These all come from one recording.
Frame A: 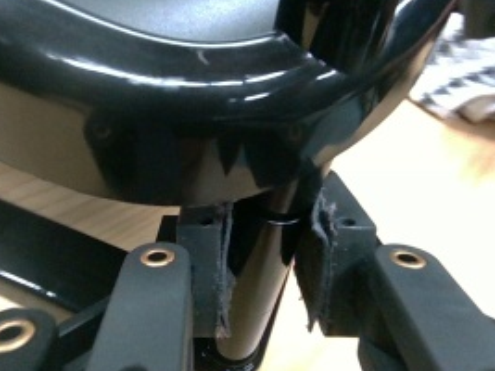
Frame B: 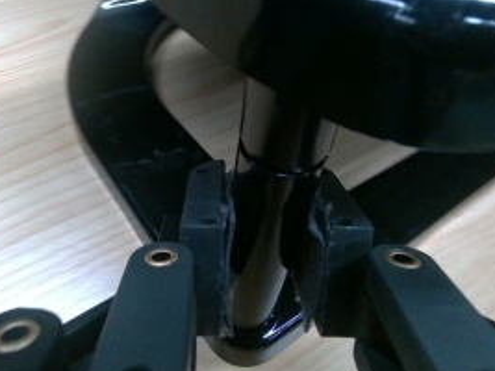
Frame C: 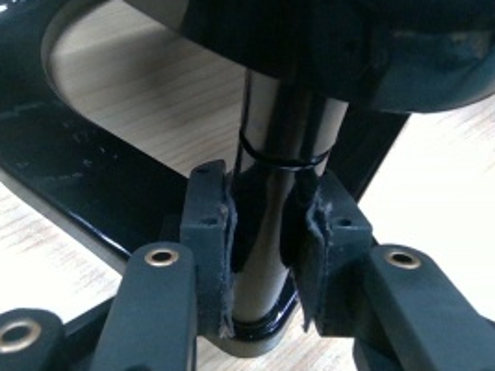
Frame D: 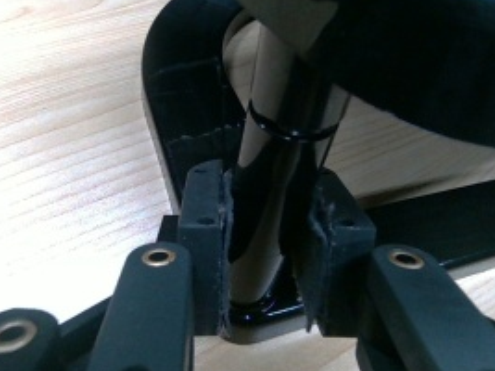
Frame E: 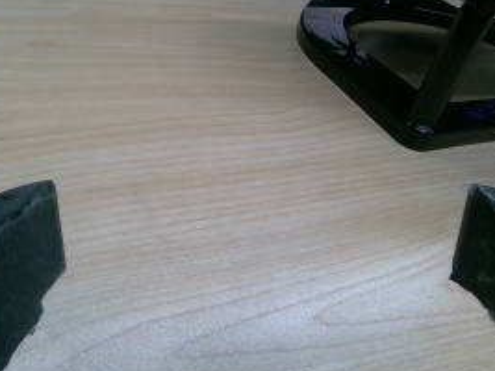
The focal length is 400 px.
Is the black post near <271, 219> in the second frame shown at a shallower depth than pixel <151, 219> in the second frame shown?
Yes.

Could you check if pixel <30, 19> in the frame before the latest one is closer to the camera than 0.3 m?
Yes.

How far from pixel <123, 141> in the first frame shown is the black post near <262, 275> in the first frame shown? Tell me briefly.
The distance is about 0.048 m.

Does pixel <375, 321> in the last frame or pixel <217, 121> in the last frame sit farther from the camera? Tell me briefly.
That's pixel <217, 121> in the last frame.

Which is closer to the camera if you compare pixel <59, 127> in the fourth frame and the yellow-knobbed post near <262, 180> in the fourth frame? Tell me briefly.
That's the yellow-knobbed post near <262, 180> in the fourth frame.

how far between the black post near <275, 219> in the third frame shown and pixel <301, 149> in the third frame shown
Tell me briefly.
Close to 0.018 m.

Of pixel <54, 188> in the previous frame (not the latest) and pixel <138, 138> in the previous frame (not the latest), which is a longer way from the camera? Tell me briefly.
It would be pixel <138, 138> in the previous frame (not the latest).

